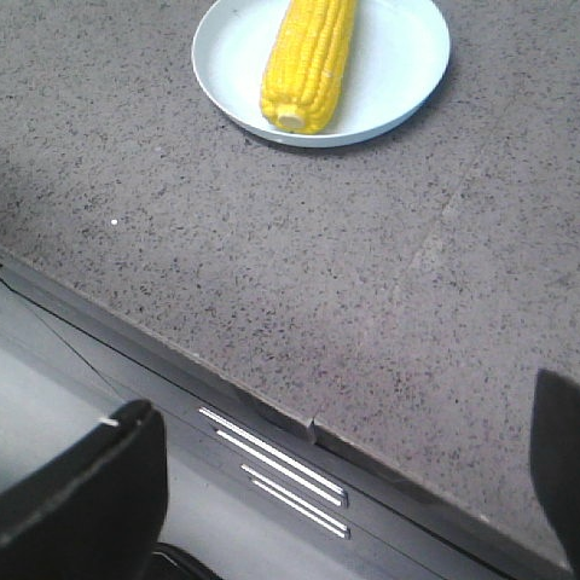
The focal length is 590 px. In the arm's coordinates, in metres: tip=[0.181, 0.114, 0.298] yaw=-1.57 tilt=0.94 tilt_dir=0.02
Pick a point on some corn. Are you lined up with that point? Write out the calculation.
Corn: pixel (308, 59)
Where the gripper would land, going straight down: (369, 571)
Error right in the image ≈ -0.027 m
Error up in the image ≈ 0.286 m
Image right, in the arm's axes = (cos(yaw), sin(yaw)) = (cos(-1.57), sin(-1.57)) = (0.001, -1.000)
Image up, in the arm's axes = (-sin(yaw), cos(yaw)) = (1.000, 0.001)
Move = error right × image right + error up × image up = -0.027 × (0.001, -1.000) + 0.286 × (1.000, 0.001) = (0.286, 0.027) m
New position = tip + move = (0.181, 0.114) + (0.286, 0.027) = (0.467, 0.141) m
Distance to move = √(0.286² + 0.027²) = 0.287 m
Lined up (within 0.02 m)? 0.287 ≥ 0.02, so no
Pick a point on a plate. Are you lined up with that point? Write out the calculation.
Plate: pixel (399, 48)
Where the gripper would land, going straight down: (369, 571)
Error right in the image ≈ 0.036 m
Error up in the image ≈ 0.349 m
Image right, in the arm's axes = (cos(yaw), sin(yaw)) = (cos(-1.57), sin(-1.57)) = (0.001, -1.000)
Image up, in the arm's axes = (-sin(yaw), cos(yaw)) = (1.000, 0.001)
Move = error right × image right + error up × image up = 0.036 × (0.001, -1.000) + 0.349 × (1.000, 0.001) = (0.349, -0.036) m
New position = tip + move = (0.181, 0.114) + (0.349, -0.036) = (0.530, 0.078) m
Distance to move = √(0.349² + (-0.036)²) = 0.351 m
Lined up (within 0.02 m)? 0.351 ≥ 0.02, so no
